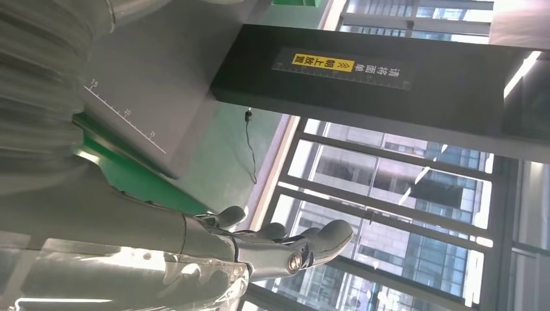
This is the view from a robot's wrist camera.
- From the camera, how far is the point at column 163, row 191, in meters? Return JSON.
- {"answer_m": 0.439}
